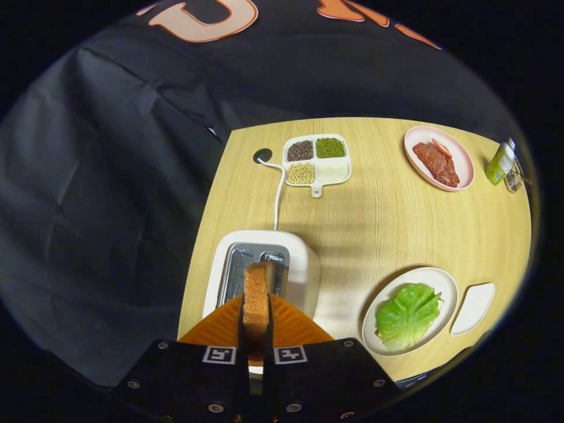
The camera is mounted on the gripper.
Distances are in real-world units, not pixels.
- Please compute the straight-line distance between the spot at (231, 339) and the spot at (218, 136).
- 943 millimetres.
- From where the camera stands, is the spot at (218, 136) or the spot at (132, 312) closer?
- The spot at (132, 312).
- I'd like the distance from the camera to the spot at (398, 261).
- 308 millimetres.
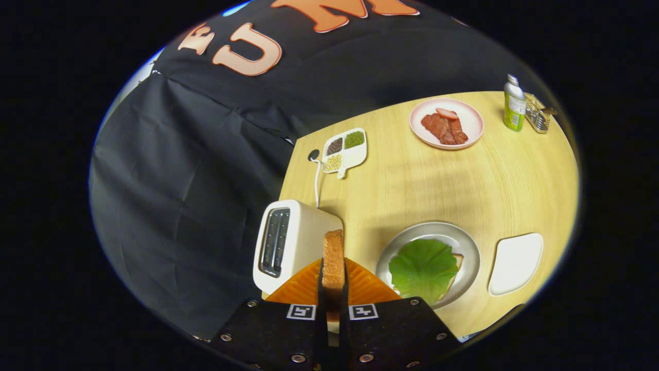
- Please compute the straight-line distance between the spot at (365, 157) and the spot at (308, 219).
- 279 millimetres.
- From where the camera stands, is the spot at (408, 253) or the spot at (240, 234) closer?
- The spot at (408, 253).
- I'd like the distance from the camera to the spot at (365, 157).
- 473 millimetres.
